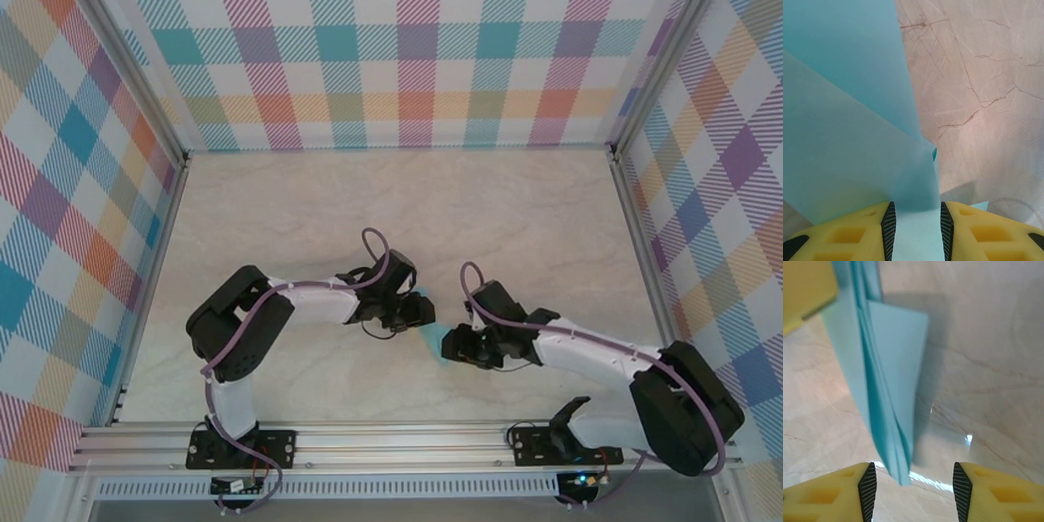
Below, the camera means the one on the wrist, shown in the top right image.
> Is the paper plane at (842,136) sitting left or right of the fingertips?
Left, judging by the image.
